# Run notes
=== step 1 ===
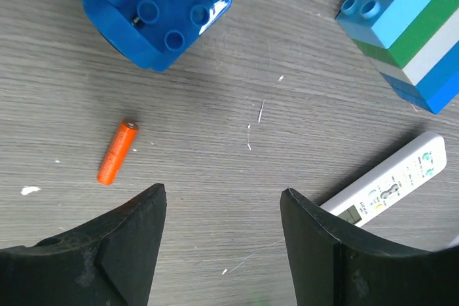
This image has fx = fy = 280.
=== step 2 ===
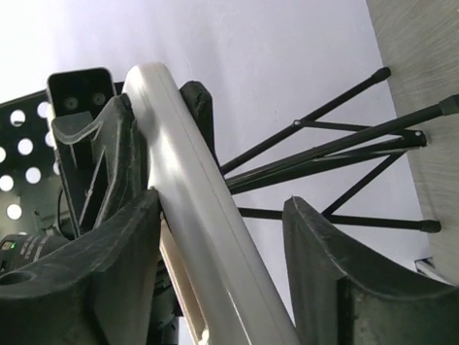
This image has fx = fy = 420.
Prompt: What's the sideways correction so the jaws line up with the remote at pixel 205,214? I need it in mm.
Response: left 5 mm

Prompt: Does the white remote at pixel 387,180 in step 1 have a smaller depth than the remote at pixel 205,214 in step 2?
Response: no

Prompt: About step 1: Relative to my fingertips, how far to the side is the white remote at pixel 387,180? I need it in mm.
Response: right 140 mm

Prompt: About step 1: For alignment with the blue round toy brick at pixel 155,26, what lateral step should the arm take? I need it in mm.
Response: left 30 mm

